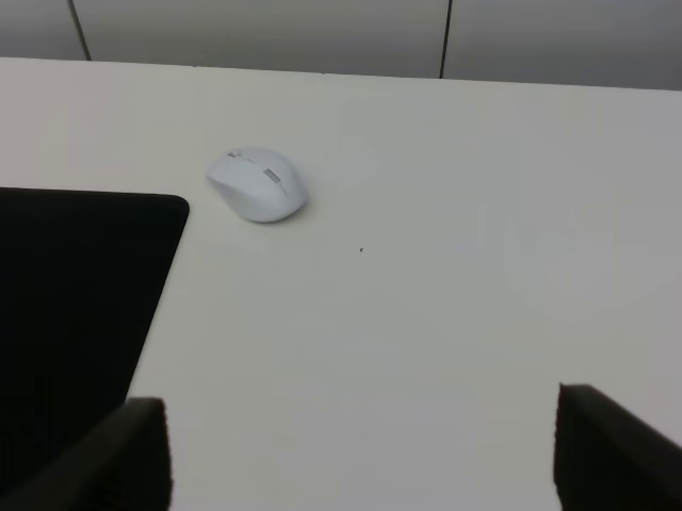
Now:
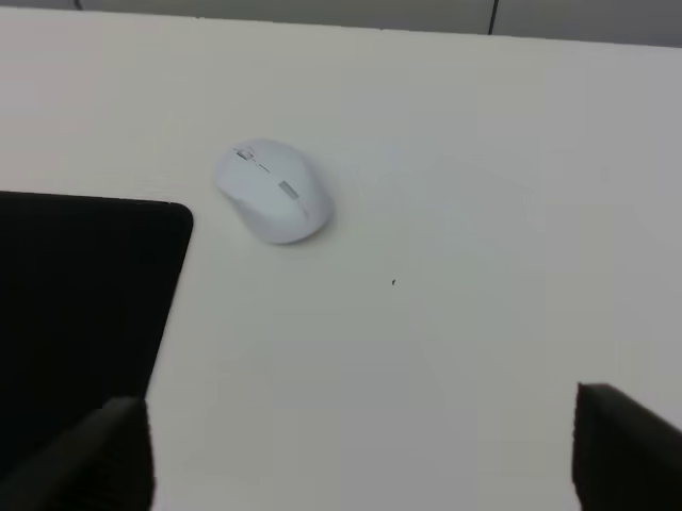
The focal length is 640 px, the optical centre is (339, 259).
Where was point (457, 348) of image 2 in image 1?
[419, 295]
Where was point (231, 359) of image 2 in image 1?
[222, 309]
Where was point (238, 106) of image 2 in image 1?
[227, 127]
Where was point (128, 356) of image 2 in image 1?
[130, 308]
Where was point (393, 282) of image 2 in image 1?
[363, 249]
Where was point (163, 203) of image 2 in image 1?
[162, 196]
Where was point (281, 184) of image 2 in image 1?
[266, 171]
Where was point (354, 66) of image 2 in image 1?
[326, 97]
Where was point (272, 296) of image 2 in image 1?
[257, 262]
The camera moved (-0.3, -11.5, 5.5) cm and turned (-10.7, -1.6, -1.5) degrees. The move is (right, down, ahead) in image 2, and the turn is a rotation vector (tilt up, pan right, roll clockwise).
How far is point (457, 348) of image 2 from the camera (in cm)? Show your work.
Match in image 1: (419, 295)
Lens distortion: small
Corrected for the turn = (419, 295) rotated by (10.7, 1.6, 1.5) degrees = (438, 177)
Parallax in y = 177 - 348 = -171 px
Pixels from centre = 177 - 259 = -82 px
Depth = (focal length * move down - pixels from centre * move ahead) / parallax = (640 * (-11.5) - (-82) * 5.5) / (-171) = (-7360 - (-451)) / (-171) = -6909 / (-171) = 40.4 cm
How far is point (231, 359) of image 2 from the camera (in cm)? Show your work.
Match in image 1: (222, 309)
Lens distortion: small
Corrected for the turn = (222, 309) rotated by (10.7, 1.6, 1.5) degrees = (240, 186)
Parallax in y = 186 - 359 = -173 px
Pixels from centre = 186 - 259 = -73 px
Depth = (focal length * move down - pixels from centre * move ahead) / parallax = (640 * (-11.5) - (-73) * 5.5) / (-173) = (-7360 - (-401.5)) / (-173) = -6958.5 / (-173) = 40.2 cm
